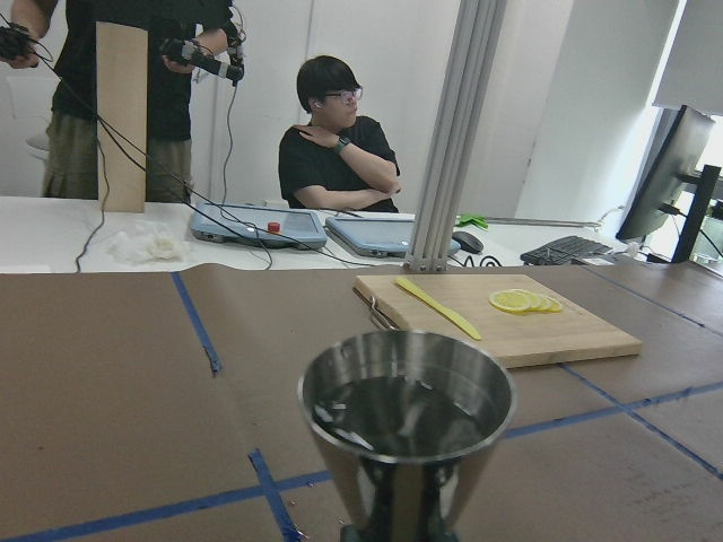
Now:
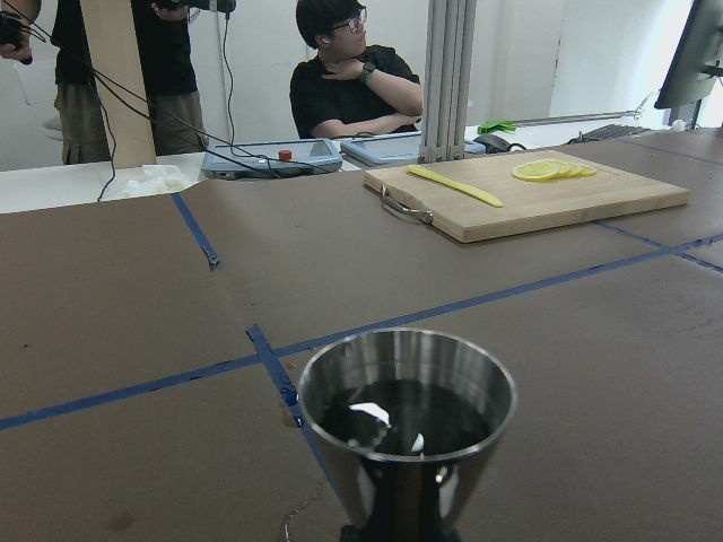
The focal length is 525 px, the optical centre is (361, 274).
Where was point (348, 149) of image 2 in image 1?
[332, 226]
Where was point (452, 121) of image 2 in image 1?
[440, 232]
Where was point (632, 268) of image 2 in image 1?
[590, 423]
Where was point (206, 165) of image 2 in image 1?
[195, 224]
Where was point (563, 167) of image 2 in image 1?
[534, 301]
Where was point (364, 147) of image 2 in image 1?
[348, 227]
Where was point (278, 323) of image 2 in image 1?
[278, 450]
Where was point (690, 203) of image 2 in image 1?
[642, 354]
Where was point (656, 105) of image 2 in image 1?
[618, 235]
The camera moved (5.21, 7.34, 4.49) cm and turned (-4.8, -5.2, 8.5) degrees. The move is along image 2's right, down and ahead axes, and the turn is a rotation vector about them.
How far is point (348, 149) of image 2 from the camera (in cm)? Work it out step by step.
Same point in image 1: (332, 226)
Lens distortion: small
Corrected for the turn = (332, 226) rotated by (4.8, 5.2, -8.5) degrees = (369, 183)
Shift in y = 183 - 149 = 34 px
Pixels from centre = 183 - 274 = -91 px
Depth = (focal length · move down - pixels from centre · move ahead) / shift = (525 · 7.34 - (-91) · 4.49) / 34 = (3853.5 - (-408.59)) / 34 = 4262.09 / 34 = 125.4 cm
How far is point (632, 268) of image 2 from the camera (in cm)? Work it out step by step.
Same point in image 1: (590, 423)
Lens distortion: small
Corrected for the turn = (590, 423) rotated by (4.8, 5.2, -8.5) degrees = (662, 343)
Shift in y = 343 - 268 = 75 px
Pixels from centre = 343 - 274 = 69 px
Depth = (focal length · move down - pixels from centre · move ahead) / shift = (525 · 7.34 - 69 · 4.49) / 75 = (3853.5 - 309.81) / 75 = 3543.69 / 75 = 47.2 cm
